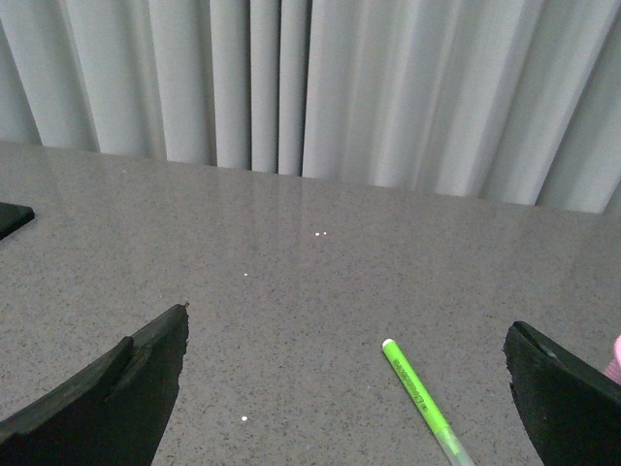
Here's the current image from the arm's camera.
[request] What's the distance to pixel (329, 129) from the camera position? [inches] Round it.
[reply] 27 in.
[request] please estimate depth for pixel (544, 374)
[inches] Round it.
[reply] The camera is 3 in from pixel (544, 374).
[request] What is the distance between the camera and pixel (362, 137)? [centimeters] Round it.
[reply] About 68 cm from the camera.
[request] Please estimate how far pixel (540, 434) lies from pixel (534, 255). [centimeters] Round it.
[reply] About 53 cm, straight-line.
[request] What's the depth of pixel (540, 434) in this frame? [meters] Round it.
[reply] Its depth is about 0.09 m.
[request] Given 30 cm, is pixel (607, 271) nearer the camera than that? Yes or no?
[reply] No
